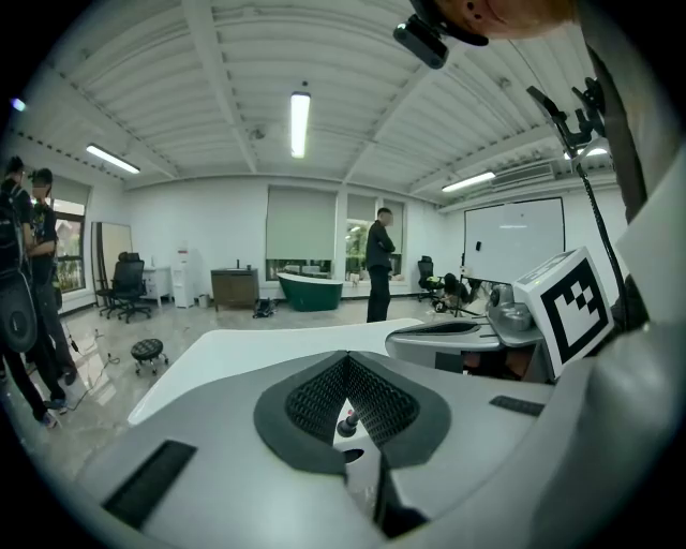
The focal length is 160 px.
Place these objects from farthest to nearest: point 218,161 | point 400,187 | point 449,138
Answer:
point 400,187, point 218,161, point 449,138

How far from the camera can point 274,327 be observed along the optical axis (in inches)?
84.32

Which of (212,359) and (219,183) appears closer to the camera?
(212,359)

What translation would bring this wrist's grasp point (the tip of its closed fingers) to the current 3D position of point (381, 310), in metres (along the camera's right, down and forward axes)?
(0.479, 0.445, 1.979)

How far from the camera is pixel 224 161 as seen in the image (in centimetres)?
233.3

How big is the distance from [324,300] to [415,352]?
2830 mm

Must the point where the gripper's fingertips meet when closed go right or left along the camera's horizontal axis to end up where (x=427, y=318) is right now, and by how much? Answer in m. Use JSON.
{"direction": "right", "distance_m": 1.502}

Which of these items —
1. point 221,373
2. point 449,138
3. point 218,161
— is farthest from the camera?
point 218,161

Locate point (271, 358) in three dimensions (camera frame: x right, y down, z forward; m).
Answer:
(-0.368, 0.436, 0.726)

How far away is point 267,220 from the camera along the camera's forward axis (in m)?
3.157

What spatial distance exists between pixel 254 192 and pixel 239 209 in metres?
0.475

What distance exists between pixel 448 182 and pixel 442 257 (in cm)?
218.5

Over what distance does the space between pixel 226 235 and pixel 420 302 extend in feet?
15.080

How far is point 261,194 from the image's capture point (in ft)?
9.772

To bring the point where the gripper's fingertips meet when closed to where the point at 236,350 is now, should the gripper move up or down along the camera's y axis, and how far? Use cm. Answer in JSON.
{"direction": "down", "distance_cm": 34.6}

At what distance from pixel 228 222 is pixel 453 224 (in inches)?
224.02

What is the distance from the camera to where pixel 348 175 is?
2973 mm

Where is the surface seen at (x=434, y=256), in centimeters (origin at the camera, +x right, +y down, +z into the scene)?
(261.2, -46.6, 432.6)

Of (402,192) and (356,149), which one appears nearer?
(356,149)

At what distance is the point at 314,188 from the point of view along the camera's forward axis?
329.9 cm

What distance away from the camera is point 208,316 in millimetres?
2159

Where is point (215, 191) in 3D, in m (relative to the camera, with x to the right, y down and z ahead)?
(-2.676, -1.705, 2.651)

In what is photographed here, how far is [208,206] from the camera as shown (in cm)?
264.6

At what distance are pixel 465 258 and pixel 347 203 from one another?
8.902ft

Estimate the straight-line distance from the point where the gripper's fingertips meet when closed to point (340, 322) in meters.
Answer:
2.506

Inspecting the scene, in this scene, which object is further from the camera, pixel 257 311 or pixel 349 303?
pixel 349 303

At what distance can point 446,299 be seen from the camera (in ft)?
9.790
